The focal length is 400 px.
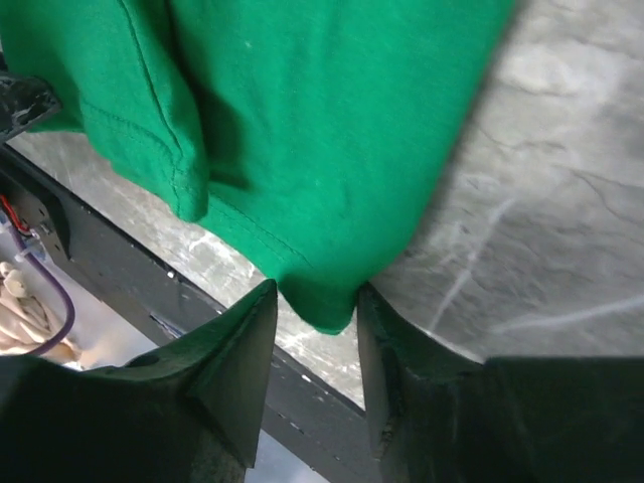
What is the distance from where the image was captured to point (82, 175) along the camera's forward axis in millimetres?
236

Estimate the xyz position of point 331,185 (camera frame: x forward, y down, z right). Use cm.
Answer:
(12.1, -1.6, 0.0)

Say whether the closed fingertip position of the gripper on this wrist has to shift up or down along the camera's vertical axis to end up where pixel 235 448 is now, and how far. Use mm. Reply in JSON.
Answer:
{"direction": "down", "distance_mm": 26}

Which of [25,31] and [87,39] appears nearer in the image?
[87,39]

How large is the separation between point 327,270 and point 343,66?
0.069m

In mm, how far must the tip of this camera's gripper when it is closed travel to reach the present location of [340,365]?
64

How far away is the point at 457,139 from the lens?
98 millimetres

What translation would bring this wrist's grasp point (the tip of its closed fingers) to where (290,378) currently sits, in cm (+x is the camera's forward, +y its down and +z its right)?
(8.3, 6.3, -1.8)

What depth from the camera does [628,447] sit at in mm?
29

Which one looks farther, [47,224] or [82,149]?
[47,224]

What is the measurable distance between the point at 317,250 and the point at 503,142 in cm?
7.0

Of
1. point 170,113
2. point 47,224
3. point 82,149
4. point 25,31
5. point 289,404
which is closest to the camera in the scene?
point 170,113

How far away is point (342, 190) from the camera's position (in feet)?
0.393

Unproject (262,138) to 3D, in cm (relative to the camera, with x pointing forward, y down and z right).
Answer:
(12.7, -3.2, -2.2)

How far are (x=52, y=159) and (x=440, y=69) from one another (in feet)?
0.837

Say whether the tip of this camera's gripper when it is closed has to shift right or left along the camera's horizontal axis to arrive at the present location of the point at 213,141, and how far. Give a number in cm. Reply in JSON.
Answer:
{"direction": "left", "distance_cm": 3.5}

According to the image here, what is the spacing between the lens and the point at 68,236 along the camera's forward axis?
0.991 feet

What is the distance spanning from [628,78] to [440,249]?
6.1 cm

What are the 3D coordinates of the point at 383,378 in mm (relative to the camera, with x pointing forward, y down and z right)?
(69, 24, 9)

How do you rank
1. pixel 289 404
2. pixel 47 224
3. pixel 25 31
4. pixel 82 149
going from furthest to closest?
1. pixel 47 224
2. pixel 289 404
3. pixel 82 149
4. pixel 25 31

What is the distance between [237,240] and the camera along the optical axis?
0.532 feet

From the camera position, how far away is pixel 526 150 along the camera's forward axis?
0.297 ft

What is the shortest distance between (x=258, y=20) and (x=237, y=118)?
0.032 meters

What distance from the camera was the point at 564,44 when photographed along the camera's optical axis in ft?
0.249

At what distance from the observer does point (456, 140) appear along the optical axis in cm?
9.8

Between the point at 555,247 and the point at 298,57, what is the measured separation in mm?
82

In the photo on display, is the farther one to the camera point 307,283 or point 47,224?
point 47,224
